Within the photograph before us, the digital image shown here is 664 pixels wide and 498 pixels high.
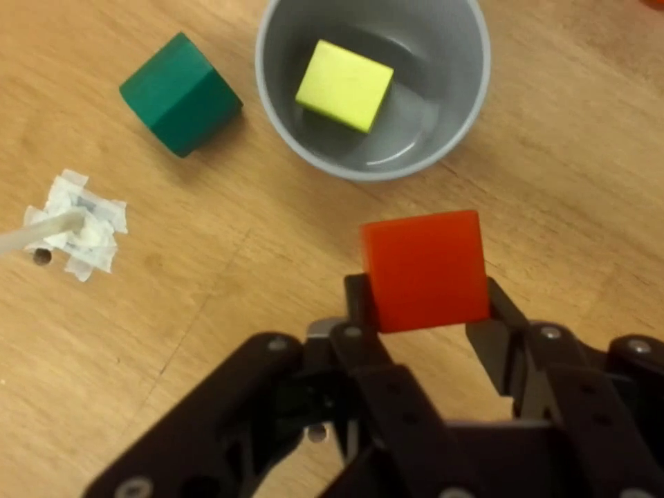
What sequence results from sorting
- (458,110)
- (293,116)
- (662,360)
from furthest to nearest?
(293,116), (458,110), (662,360)

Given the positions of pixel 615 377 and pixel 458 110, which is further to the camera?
pixel 458 110

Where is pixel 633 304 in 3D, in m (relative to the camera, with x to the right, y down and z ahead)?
(0.143, 0.026, 0.242)

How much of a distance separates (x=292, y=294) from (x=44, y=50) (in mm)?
168

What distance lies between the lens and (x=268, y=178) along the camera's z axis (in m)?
0.244

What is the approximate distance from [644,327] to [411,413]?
0.203 m

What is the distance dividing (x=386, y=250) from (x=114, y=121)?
0.169 meters

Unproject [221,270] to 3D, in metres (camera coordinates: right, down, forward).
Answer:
(-0.053, 0.010, 0.245)

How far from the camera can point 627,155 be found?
241 mm

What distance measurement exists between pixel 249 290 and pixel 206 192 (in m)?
0.052

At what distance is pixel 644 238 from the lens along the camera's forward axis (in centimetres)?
24.1

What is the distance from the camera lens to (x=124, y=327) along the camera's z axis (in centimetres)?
24.6

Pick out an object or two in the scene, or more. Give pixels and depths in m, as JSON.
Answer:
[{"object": "orange-red cube-shaped block", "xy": [426, 273], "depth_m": 0.143}]

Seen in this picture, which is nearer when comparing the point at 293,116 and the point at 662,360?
the point at 662,360

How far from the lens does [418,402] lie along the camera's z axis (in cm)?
9.3

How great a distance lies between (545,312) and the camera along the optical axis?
0.797ft

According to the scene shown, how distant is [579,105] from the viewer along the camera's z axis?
9.49 inches

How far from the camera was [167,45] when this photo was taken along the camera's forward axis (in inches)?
8.38
